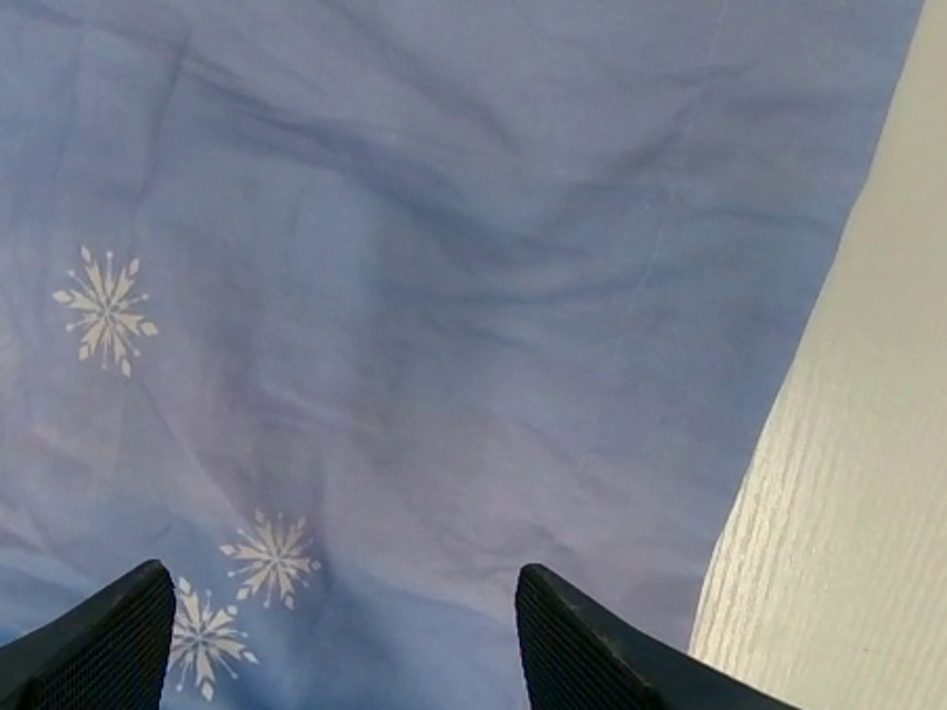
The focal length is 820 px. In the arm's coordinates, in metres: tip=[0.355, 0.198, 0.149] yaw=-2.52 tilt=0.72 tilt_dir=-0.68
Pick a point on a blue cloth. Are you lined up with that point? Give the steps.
Blue cloth: at (348, 300)
Going straight down, the gripper lands at: (432, 466)
Gap right in the image ≈ -0.027 m
Gap up in the image ≈ 0.053 m
Image right, in the arm's axes = (cos(yaw), sin(yaw)) = (cos(-2.52), sin(-2.52)) = (-0.813, -0.582)
Image up, in the arm's axes = (-sin(yaw), cos(yaw)) = (0.582, -0.813)
Move = gap right * image right + gap up * image up = -0.027 * (-0.813, -0.582) + 0.053 * (0.582, -0.813) = (0.053, -0.027) m
Goal = tip + move = (0.355, 0.198) + (0.053, -0.027) = (0.408, 0.171) m
Length of the move = sqrt(0.053^2 + (-0.027)^2) = 0.059 m
Lined up (within 0.02 m)? 0.059 >= 0.02, so no
